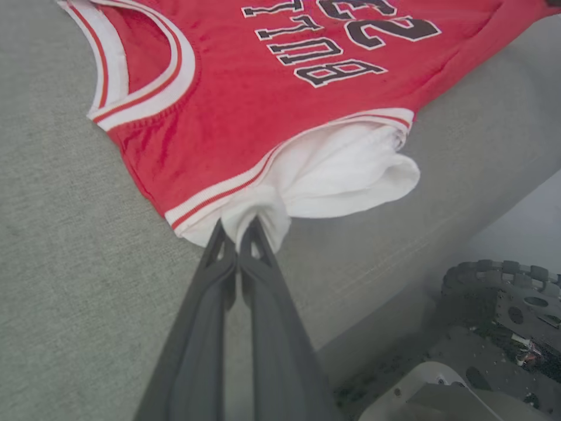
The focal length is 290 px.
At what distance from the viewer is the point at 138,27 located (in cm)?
22.5

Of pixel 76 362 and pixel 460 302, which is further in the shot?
pixel 460 302

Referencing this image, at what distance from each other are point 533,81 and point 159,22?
40.4 centimetres

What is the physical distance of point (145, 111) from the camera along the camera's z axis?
194 mm

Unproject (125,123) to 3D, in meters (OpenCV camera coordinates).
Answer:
(-0.107, -0.061, 0.187)

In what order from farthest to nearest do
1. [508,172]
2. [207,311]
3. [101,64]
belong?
[508,172], [101,64], [207,311]

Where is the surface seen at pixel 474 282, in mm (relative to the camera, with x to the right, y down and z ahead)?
(309, 115, 483)

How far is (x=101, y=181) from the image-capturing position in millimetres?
173

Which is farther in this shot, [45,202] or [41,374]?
[45,202]

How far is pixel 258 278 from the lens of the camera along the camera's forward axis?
76 mm

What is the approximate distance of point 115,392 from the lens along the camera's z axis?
142 mm

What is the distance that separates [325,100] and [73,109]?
187mm

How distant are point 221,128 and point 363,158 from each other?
0.101m

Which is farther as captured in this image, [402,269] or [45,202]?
[402,269]

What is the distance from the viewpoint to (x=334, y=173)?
0.164 m

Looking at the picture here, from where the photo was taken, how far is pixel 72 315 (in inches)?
5.82

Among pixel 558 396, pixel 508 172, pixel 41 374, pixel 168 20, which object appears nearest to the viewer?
pixel 41 374

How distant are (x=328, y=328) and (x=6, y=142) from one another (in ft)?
0.818

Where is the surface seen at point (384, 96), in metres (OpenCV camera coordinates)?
(0.086, -0.094, 0.240)

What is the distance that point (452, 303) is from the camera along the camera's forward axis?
49.0cm

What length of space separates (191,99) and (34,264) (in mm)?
148

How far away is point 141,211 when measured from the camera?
174 mm

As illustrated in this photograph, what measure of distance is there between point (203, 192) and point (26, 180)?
11.0cm
